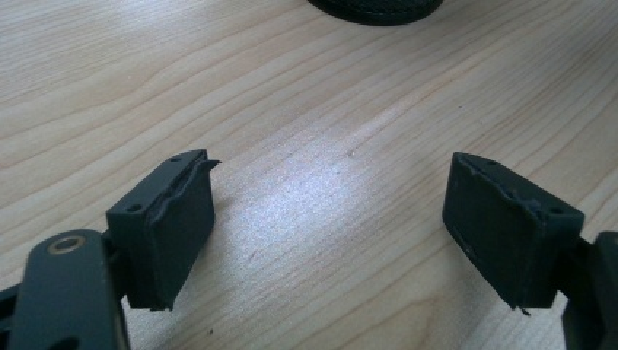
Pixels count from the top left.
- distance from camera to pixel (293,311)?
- approximately 9.4 centimeters
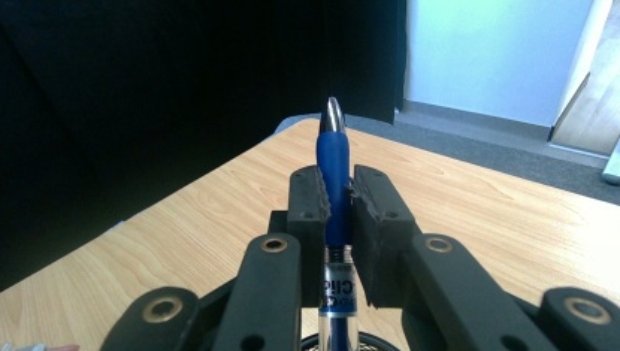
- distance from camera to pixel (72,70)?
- approximately 86.2 centimeters
